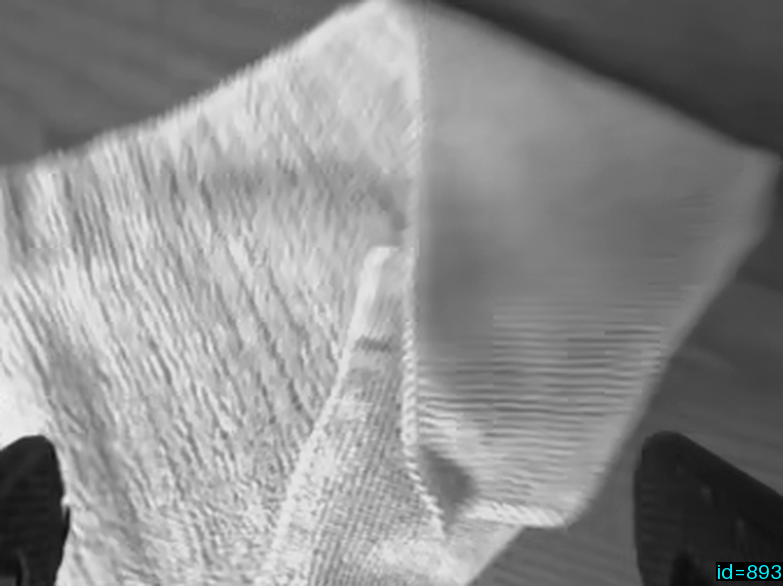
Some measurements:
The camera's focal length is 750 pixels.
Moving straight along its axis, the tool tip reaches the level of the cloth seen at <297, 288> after 4.5 inches.
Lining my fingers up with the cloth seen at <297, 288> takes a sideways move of 0.5 inches to the left.
